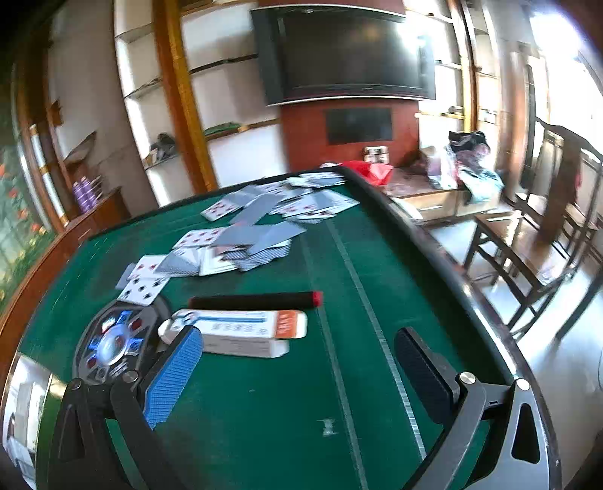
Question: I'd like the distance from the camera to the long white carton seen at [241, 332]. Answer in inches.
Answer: 8 inches.

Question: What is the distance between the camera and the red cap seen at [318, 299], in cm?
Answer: Its depth is about 22 centimeters.

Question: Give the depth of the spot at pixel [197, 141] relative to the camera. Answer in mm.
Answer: Its depth is about 1215 millimeters.

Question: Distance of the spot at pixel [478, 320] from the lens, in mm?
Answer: Somewhere near 164 millimeters.

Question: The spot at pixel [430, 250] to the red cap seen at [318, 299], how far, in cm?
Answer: Straight line: 16 centimeters.

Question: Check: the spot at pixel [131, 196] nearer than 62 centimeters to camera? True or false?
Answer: False.

